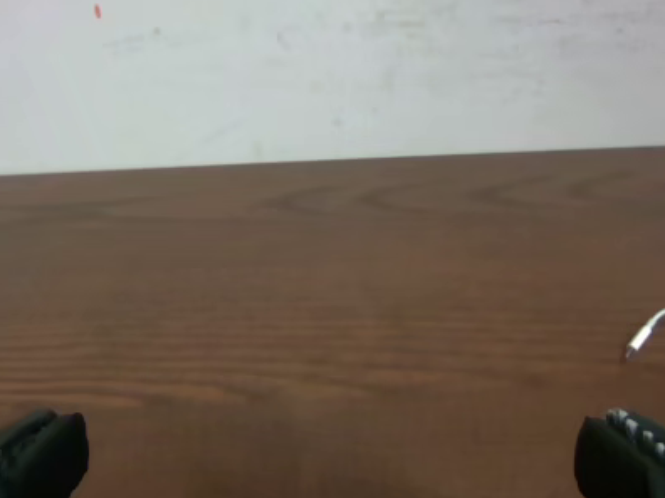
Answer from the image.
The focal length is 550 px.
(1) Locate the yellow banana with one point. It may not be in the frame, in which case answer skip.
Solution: skip
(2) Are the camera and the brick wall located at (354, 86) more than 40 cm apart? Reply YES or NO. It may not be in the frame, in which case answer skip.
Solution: skip
(3) Give a pixel on the pale wall, and its distance along the optical axis in cm. It may not be in the frame, in which case answer skip.
Solution: (331, 47), 55.1 cm
